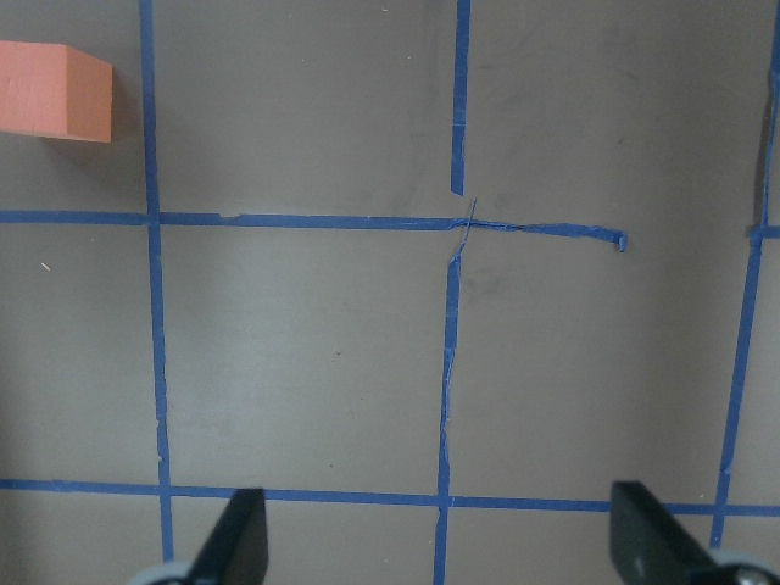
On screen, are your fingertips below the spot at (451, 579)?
no

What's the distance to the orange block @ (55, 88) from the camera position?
38.3 centimeters

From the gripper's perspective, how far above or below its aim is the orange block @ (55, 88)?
up by 17.4 centimeters

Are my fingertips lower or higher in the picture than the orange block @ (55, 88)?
lower

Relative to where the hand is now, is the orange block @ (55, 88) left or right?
left

